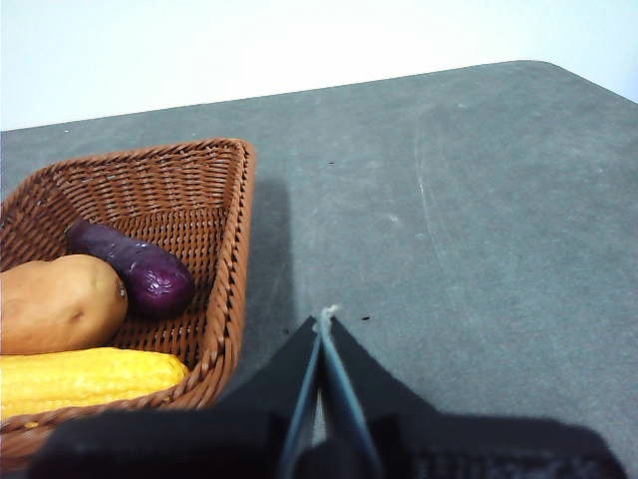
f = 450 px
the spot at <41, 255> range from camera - 34 cm
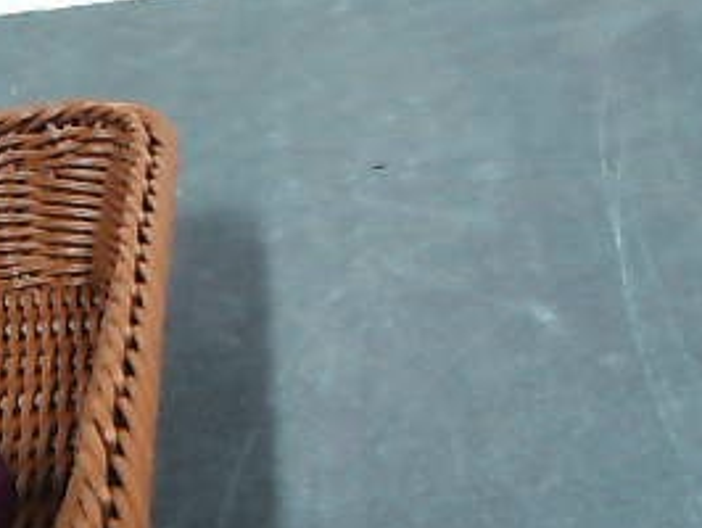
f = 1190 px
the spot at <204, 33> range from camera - 67 cm
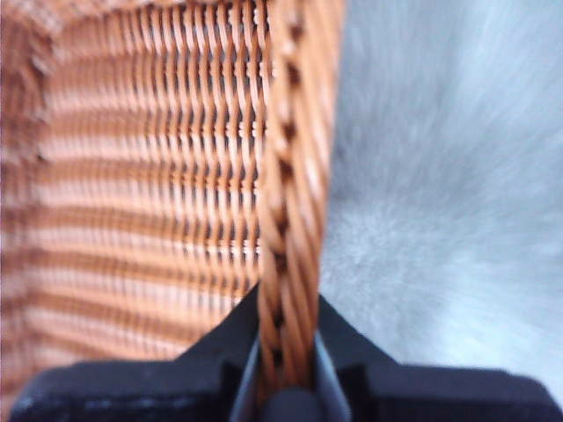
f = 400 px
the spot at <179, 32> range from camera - 18 cm
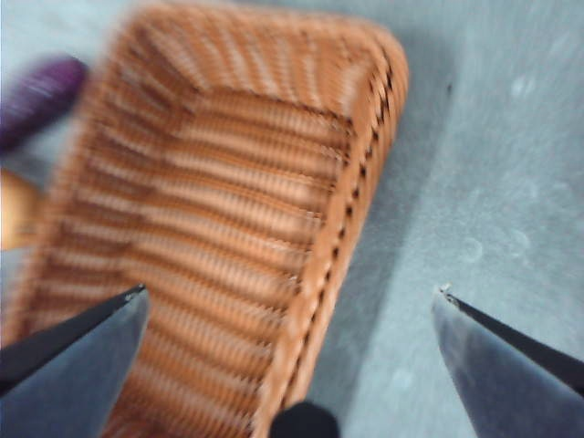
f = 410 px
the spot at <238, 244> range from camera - 28 cm
